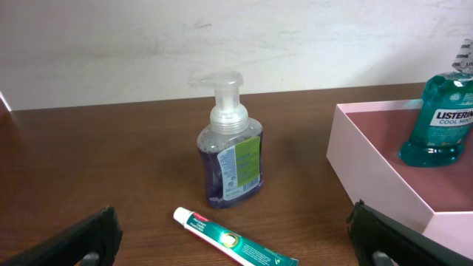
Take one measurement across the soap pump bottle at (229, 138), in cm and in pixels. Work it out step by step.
Actual size ≈ 7.3 cm
Edges: (196, 143), (262, 135)
Size in the image = sqrt((262 - 196)^2 + (143 - 135)^2) = 66 px
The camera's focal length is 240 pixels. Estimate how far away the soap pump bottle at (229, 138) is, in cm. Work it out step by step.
Distance from the camera = focal length * actual size / size in the image = 240 * 7.3 / 66 = 26.5 cm
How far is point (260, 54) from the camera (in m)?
0.568
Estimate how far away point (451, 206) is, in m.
0.290
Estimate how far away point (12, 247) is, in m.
0.275
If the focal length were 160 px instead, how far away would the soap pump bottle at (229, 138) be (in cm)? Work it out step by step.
Distance from the camera = focal length * actual size / size in the image = 160 * 7.3 / 66 = 17.7 cm
